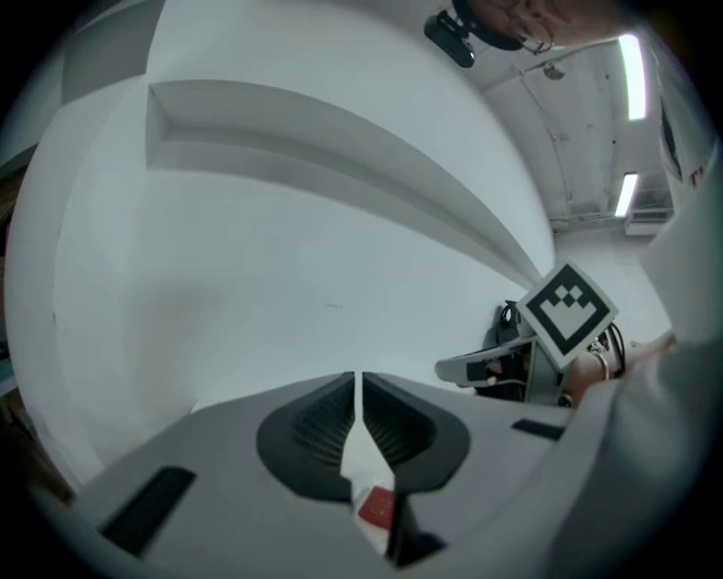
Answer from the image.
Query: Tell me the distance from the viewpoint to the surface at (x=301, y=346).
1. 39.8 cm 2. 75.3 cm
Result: 1. 39.8 cm
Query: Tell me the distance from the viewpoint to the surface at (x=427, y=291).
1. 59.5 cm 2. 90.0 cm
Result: 1. 59.5 cm
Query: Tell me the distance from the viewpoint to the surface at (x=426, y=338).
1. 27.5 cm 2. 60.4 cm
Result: 2. 60.4 cm
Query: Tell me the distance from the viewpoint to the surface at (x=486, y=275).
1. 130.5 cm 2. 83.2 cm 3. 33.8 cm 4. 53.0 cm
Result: 2. 83.2 cm
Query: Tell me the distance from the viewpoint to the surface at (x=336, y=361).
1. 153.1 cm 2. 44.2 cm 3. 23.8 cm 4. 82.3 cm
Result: 2. 44.2 cm
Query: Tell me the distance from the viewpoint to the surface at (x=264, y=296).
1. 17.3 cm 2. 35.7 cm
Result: 2. 35.7 cm
